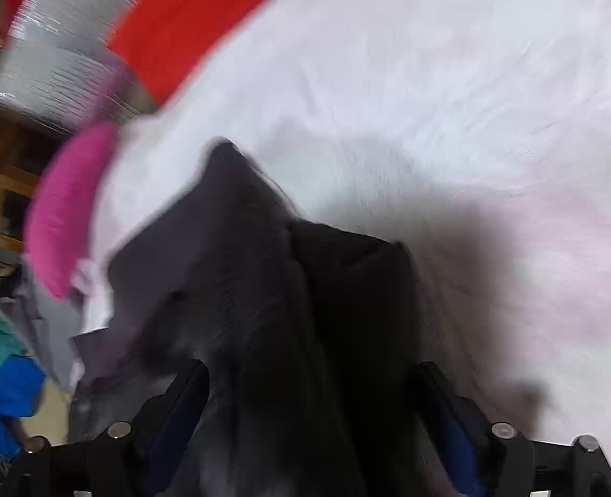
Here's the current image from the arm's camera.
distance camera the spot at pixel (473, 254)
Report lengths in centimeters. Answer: 13.0 centimeters, roughly.
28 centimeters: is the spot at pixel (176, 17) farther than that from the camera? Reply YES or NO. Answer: YES
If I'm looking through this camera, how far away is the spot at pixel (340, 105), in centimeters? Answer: Looks like 22.6 centimeters.
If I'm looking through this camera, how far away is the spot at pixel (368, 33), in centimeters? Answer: That's 23.6 centimeters.
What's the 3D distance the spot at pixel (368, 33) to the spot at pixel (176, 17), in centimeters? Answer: roughly 63.9 centimeters
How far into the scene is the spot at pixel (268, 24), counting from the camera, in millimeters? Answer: 424 millimeters.
